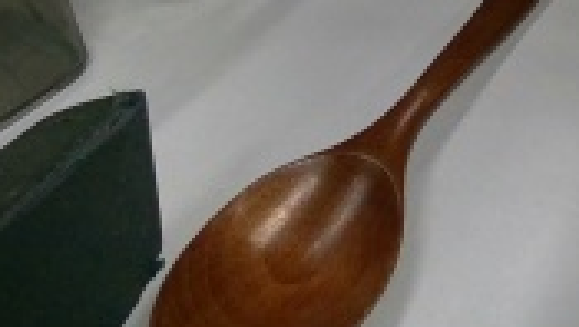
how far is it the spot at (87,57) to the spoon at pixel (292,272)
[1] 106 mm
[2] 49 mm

[1] 106 mm

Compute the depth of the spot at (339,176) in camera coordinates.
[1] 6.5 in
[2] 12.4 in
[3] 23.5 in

[1] 6.5 in

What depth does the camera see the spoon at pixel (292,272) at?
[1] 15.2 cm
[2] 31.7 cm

[1] 15.2 cm

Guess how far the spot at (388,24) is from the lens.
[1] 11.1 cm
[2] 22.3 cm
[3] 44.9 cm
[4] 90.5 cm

[2] 22.3 cm

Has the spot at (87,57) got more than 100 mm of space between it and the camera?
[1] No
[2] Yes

[2] Yes

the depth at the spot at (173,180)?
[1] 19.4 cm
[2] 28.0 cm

[1] 19.4 cm

